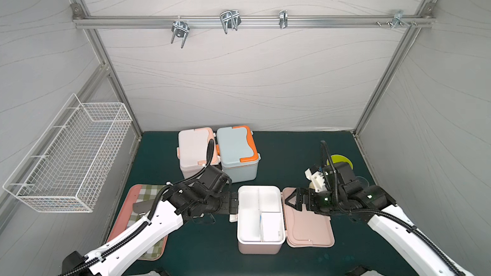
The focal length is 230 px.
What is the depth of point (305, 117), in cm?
121.0
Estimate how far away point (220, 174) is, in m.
0.581
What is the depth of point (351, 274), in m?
0.676
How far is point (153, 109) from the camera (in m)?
1.157
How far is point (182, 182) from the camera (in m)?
0.581
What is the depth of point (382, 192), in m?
0.529
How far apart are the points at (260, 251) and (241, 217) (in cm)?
14.3
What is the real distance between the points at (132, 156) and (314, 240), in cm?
95.5
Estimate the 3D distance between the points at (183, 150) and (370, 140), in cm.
92.0
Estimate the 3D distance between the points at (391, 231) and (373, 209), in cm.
5.2
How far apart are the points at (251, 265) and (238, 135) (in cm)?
51.8
